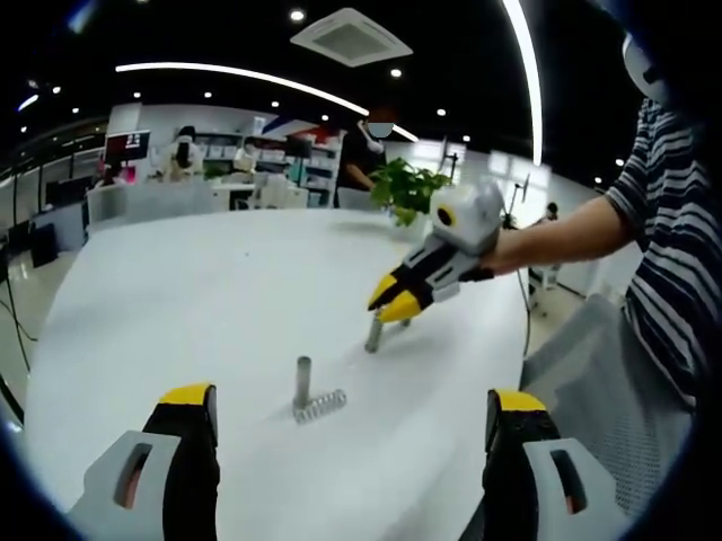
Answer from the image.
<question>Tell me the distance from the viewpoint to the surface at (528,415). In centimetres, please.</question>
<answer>Around 6.7 cm.</answer>
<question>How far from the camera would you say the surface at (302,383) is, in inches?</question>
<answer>Around 7.2 in.</answer>
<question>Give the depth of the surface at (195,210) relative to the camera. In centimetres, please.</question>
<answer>Around 101.3 cm.</answer>
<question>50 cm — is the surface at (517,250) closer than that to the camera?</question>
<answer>Yes.</answer>
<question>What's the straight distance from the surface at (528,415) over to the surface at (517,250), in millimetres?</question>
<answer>Around 248 mm.</answer>
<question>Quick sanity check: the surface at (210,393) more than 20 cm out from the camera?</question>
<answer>No.</answer>
